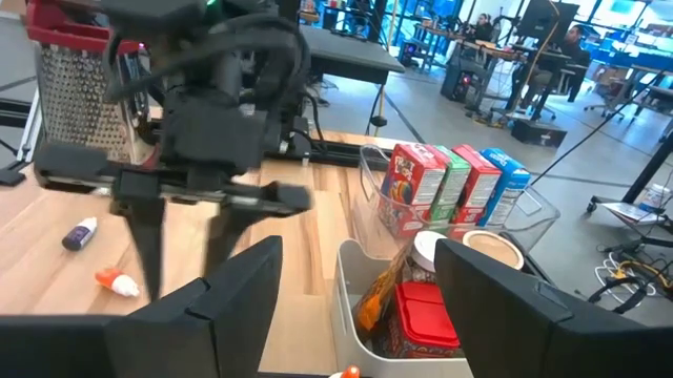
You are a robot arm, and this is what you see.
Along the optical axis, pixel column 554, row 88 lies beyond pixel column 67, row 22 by 348 centimetres.
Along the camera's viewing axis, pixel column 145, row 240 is 22 centimetres out.
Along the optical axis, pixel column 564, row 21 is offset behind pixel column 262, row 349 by 353 centimetres.
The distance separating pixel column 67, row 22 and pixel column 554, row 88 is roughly 467 centimetres.
